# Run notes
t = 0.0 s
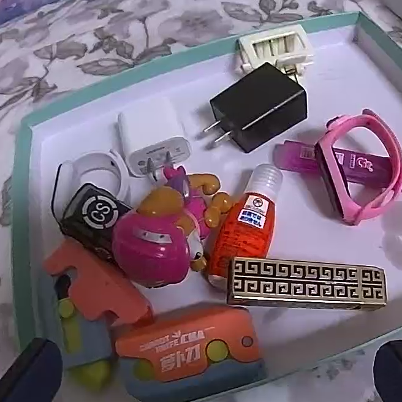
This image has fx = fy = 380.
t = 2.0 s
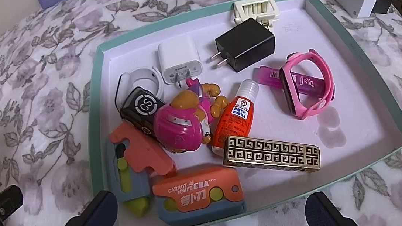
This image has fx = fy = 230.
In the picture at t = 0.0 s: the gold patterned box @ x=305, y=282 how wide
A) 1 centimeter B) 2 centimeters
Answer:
B
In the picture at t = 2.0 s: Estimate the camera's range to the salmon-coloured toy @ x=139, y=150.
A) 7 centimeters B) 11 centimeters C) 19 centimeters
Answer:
C
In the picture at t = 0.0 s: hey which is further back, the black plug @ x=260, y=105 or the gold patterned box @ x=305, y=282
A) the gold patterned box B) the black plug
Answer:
B
